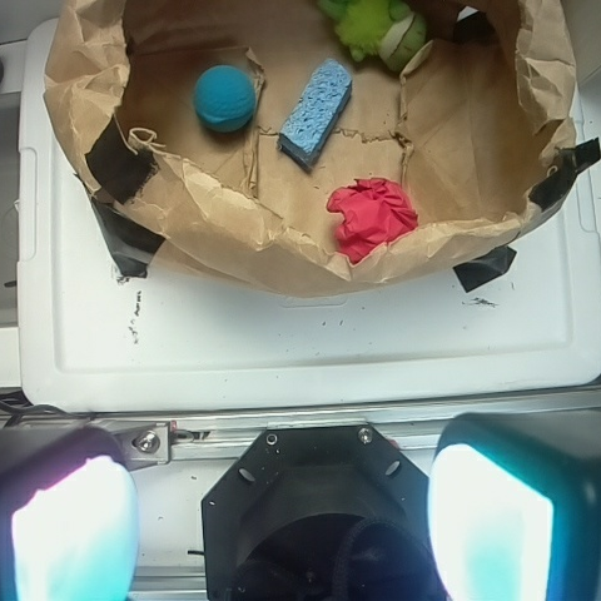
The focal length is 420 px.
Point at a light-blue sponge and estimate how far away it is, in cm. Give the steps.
Pixel: (324, 99)
Endpoints: (292, 157), (340, 65)
Size in the image = √((340 - 292)² + (157 - 65)²) = 104 px
Actual size ≈ 7.0 cm
Depth = focal length · actual size / size in the image = 420 · 7.0 / 104 = 28.3 cm
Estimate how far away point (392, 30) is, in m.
0.260
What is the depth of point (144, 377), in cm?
28.5
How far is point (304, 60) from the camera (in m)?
0.292
